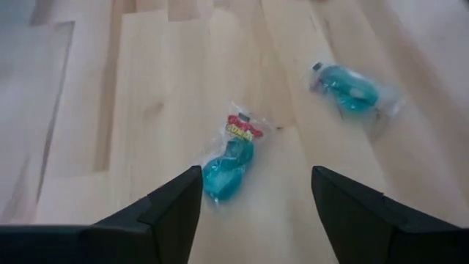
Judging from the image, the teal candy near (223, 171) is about 41 mm long.
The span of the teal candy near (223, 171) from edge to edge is 21 mm.
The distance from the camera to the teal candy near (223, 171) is 144 mm.
